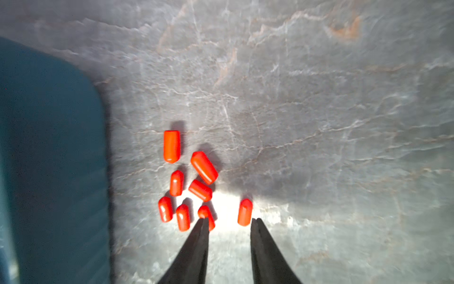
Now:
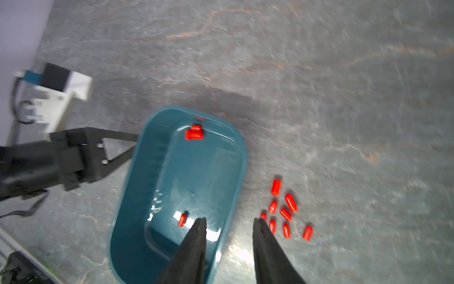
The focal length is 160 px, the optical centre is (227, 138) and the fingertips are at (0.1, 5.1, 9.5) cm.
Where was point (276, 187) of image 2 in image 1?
[170, 146]
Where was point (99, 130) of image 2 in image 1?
out of view
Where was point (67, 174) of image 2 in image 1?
out of view
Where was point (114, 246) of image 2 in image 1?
out of view
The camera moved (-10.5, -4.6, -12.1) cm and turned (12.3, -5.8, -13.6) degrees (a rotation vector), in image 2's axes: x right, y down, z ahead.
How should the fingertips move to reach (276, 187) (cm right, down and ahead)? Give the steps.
Match in image 1: (170, 146)
Lens distortion: small
Without the rotation = (170, 146) rotated by (-12.3, 5.8, 13.6) degrees = (182, 168)
Shift in x = 182 - 276 = -94 px
Pixels from centre = 182 - 227 = -45 px
Depth = (focal length * move right - pixels from centre * move ahead) / shift = (160 * (-10.5) - (-45) * (-12.1)) / (-94) = (-1680 - 544.5) / (-94) = -2224.5 / (-94) = 23.7 cm
Right of the camera ~ 7.2 cm
Down from the camera ~ 6.7 cm
Offset = (right, down, depth) - fingertips = (7.2, 6.7, 23.7) - (0.1, 5.1, 9.5) = (7.1, 1.6, 14.2) cm
Between the fingers? no
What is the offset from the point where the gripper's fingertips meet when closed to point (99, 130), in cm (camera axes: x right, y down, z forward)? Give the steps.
Match in image 1: out of view, so can't triangulate
Estimated depth ~ 21.5 cm
Right of the camera = (x - centre x) * depth / focal length = (99 - 227) * 21.5 / 160 = -17.2 cm
Down from the camera = (y - centre y) * depth / focal length = (130 - 138) * 21.5 / 160 = -1.1 cm
Offset = (right, down, depth) - fingertips = (-17.2, -1.1, 21.5) - (0.1, 5.1, 9.5) = (-17.3, -6.2, 12.0) cm
Between the fingers? no
